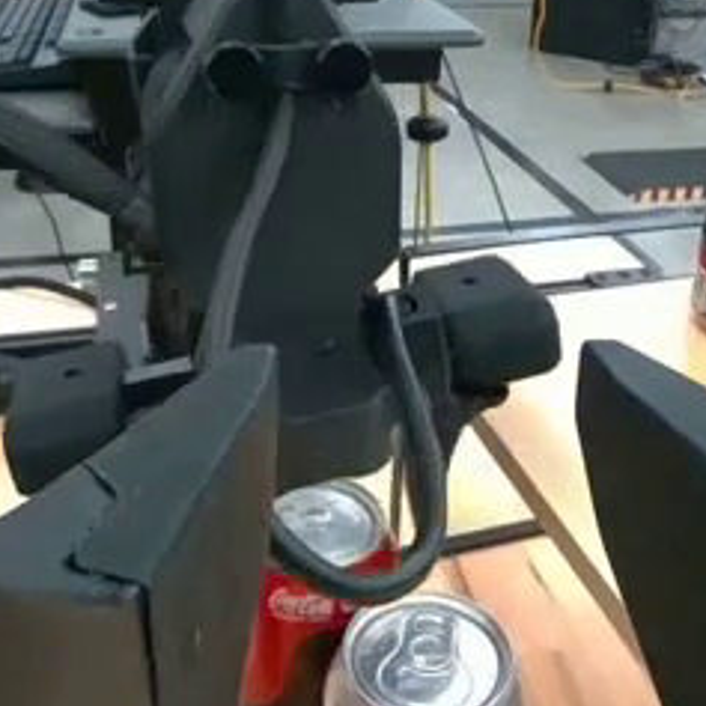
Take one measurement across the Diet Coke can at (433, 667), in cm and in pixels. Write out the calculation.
Real size ~ 5.7 cm
Opposite edges: (335, 667), (516, 667)
Apparent size = 516 - 335 = 181 px
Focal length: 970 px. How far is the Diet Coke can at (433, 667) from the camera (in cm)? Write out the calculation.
Distance = focal length * real size / apparent size = 970 * 5.7 / 181 = 30.5 cm
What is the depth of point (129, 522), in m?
0.065
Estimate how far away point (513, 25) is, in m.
5.110
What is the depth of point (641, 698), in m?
0.435
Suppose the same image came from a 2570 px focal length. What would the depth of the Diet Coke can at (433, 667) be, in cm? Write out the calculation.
Distance = focal length * real size / apparent size = 2570 * 5.7 / 181 = 80.9 cm
